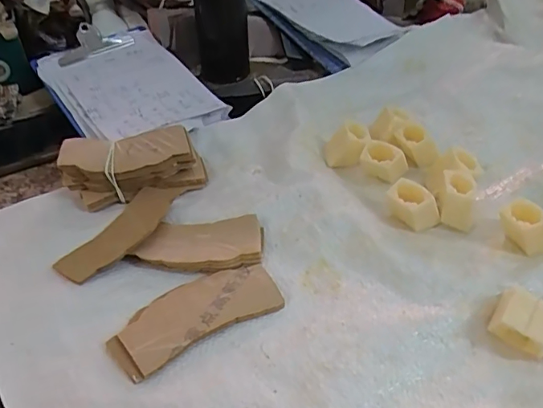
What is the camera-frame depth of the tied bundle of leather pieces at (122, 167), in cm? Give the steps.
Edges: (62, 180), (195, 150)
True size across the line of sight ~ 12.7 cm
Size in pixels = sqrt((195 - 62)**2 + (180 - 150)**2) = 136 px
Focal length ~ 490 px
Depth = focal length * true size / size in pixels = 490 * 12.7 / 136 = 45.8 cm
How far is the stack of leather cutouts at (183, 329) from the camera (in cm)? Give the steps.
Edges: (112, 358), (270, 277)
True size across the line of sight ~ 12.7 cm
Size in pixels = sqrt((270 - 112)**2 + (358 - 277)**2) = 178 px
Depth = focal length * true size / size in pixels = 490 * 12.7 / 178 = 35.0 cm
